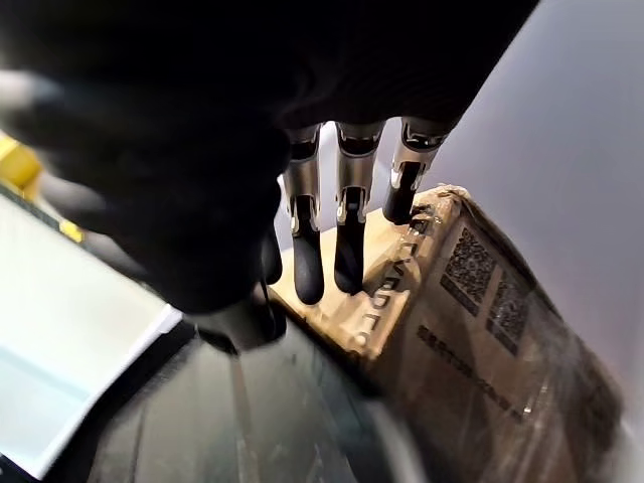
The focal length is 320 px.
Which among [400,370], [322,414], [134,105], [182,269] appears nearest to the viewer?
[134,105]

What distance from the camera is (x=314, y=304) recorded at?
149mm

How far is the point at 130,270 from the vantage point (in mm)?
69

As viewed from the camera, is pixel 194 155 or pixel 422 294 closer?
pixel 194 155

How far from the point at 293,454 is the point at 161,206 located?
6.8 centimetres

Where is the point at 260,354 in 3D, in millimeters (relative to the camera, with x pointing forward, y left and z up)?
(113, 17, -34)

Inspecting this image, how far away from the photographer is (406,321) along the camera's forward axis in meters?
0.138

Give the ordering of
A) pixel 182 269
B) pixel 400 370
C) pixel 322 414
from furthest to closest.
pixel 400 370 > pixel 322 414 > pixel 182 269

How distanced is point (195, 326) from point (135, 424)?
0.174 feet

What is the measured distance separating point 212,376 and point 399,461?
0.070 metres

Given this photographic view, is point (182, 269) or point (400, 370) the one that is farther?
point (400, 370)

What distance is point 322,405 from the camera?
93 mm

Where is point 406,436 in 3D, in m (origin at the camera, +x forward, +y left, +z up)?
(0.096, -0.030, -0.054)

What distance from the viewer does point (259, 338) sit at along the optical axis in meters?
0.097

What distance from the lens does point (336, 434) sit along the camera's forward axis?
0.098m

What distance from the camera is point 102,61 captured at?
0.131 feet

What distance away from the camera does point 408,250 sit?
152 millimetres

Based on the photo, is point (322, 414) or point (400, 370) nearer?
point (322, 414)

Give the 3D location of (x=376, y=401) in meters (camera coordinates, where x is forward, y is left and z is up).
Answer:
(0.106, -0.023, -0.048)

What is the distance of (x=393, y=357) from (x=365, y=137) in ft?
0.283

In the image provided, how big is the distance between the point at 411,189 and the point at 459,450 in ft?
0.385

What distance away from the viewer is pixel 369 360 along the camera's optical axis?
0.407ft

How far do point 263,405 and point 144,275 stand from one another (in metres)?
0.051
